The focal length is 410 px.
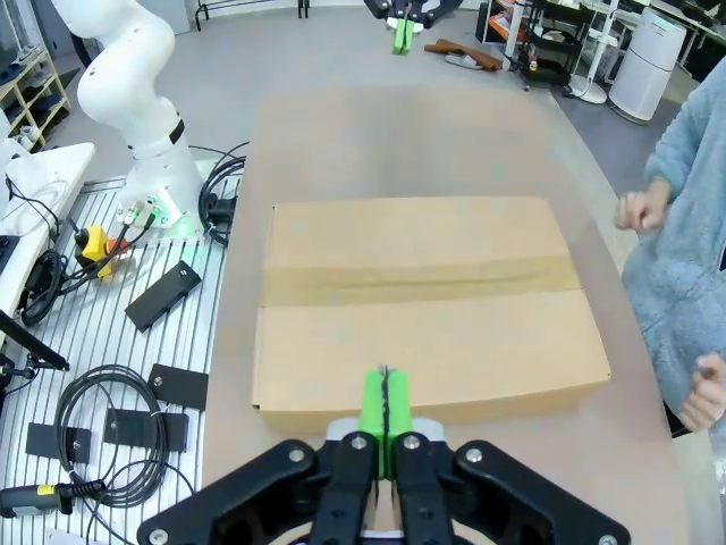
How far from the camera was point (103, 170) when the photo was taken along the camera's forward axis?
2018 mm

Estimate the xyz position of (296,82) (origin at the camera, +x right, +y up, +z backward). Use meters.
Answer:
(-0.450, 1.343, -2.466)

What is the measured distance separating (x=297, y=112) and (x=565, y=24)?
273.2cm

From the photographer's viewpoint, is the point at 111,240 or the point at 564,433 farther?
the point at 111,240

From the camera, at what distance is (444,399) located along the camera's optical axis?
0.34 metres

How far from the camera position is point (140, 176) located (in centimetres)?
69.4

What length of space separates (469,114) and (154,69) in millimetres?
604

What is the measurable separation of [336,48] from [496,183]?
2736mm

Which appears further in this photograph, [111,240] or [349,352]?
[111,240]

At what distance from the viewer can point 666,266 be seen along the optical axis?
0.51 meters

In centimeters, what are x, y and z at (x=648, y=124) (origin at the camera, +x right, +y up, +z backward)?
(224.6, 124.6, -245.4)

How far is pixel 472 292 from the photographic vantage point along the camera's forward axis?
16.07 inches

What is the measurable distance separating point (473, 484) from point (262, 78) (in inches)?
115.16

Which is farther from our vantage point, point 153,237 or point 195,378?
point 153,237

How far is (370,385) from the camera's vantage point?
0.13 meters

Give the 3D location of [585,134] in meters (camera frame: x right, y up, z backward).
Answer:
(1.471, 0.978, -2.273)

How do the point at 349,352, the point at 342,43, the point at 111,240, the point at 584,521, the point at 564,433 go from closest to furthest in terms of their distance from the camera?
the point at 584,521
the point at 349,352
the point at 564,433
the point at 111,240
the point at 342,43

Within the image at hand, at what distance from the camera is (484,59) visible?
102.56 inches

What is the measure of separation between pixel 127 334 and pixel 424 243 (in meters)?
0.55

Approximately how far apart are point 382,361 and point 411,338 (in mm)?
36

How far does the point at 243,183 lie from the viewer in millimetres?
643

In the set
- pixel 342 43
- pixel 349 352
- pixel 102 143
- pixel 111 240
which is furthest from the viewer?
pixel 342 43

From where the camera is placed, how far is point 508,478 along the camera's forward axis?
87 mm
